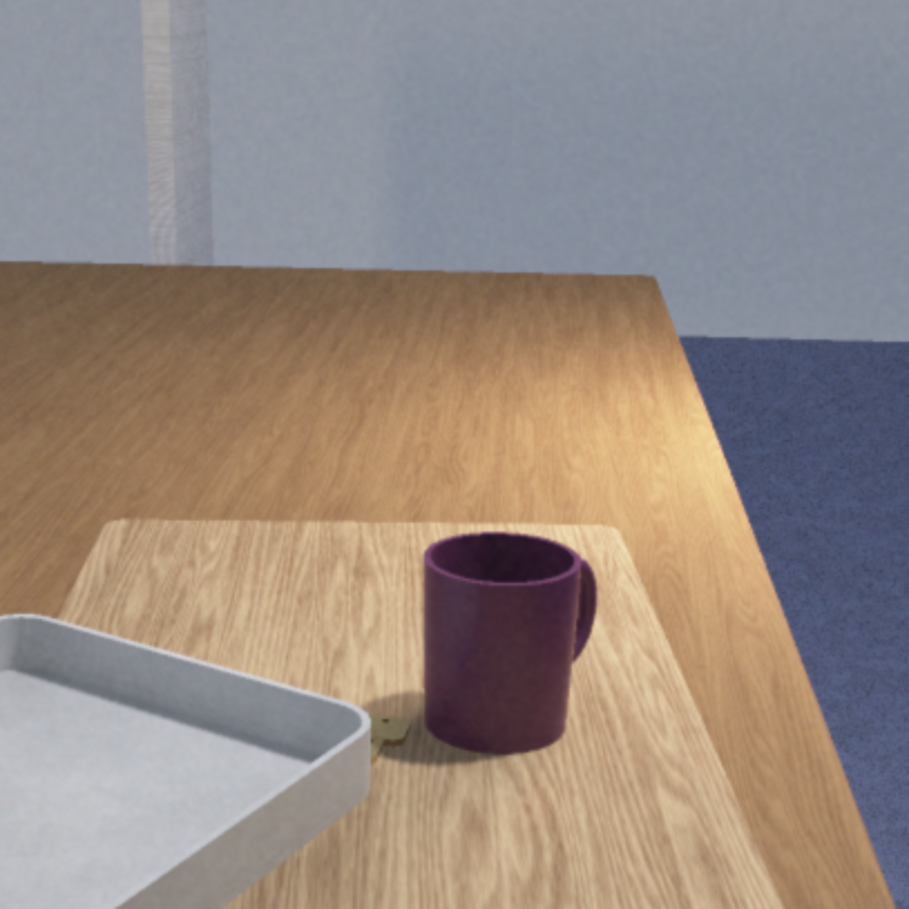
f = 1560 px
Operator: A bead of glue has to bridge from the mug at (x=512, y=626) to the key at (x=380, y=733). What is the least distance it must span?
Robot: 0.9 cm
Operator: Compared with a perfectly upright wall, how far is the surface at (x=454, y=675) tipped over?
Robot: 2°
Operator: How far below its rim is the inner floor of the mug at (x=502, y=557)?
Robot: 8.1 cm
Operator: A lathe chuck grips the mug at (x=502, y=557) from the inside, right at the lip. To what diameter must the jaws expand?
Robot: 7.1 cm
